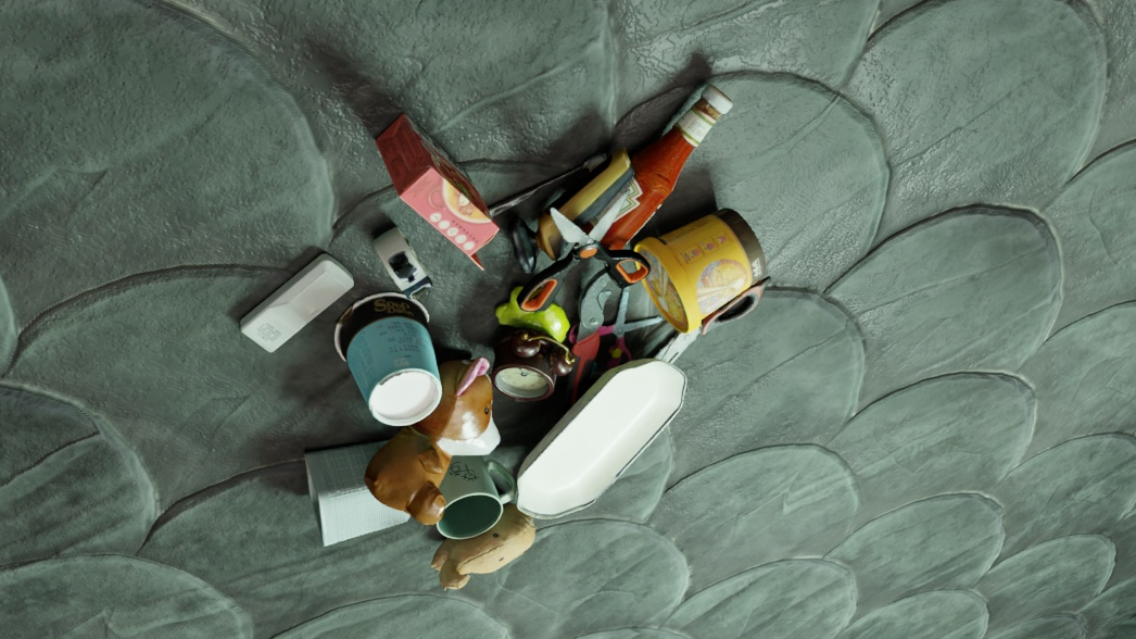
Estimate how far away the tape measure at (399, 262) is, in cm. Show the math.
Opposite edges: (380, 233), (420, 297)
Physical size parallel to the image plane ≈ 7.8 cm
Size in pixels = √((420 − 380)² + (297 − 233)²) = 75 px
Focal length ≈ 1000 px
Distance from the camera = focal length × physical size / size in pixels = 1000 × 7.8 / 75 = 104.0 cm
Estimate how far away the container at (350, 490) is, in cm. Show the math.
Opposite edges: (342, 446), (366, 534)
Physical size parallel to the image plane ≈ 11.2 cm
Size in pixels = √((366 − 342)² + (534 − 446)²) = 91 px
Distance from the camera = focal length × physical size / size in pixels = 1000 × 11.2 / 91 = 123.1 cm
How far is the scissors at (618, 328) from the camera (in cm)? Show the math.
Opposite edges: (579, 372), (660, 317)
Physical size parallel to the image plane ≈ 12.0 cm
Size in pixels = √((660 − 579)² + (372 − 317)²) = 98 px
Distance from the camera = focal length × physical size / size in pixels = 1000 × 12.0 / 98 = 122.4 cm
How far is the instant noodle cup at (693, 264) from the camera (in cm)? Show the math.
Opposite edges: (646, 290), (762, 248)
Physical size parallel to the image plane ≈ 14.1 cm
Size in pixels = √((762 − 646)² + (290 − 248)²) = 123 px
Distance from the camera = focal length × physical size / size in pixels = 1000 × 14.1 / 123 = 114.6 cm
